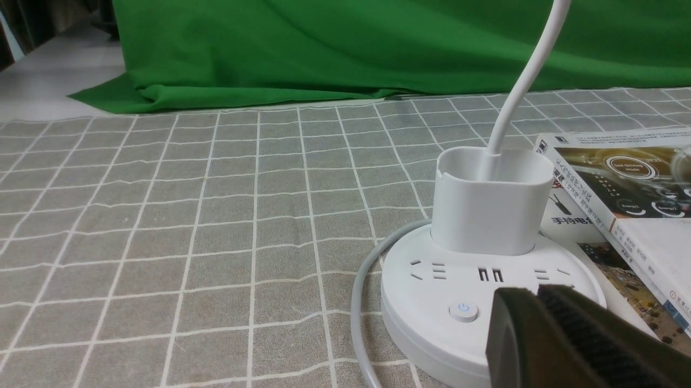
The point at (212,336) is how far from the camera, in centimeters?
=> 30.3
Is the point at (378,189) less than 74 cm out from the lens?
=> Yes.
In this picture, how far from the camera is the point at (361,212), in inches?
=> 16.2
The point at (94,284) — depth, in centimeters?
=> 34.3
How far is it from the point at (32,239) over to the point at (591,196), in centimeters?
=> 43.4
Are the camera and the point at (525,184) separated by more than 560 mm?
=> No.
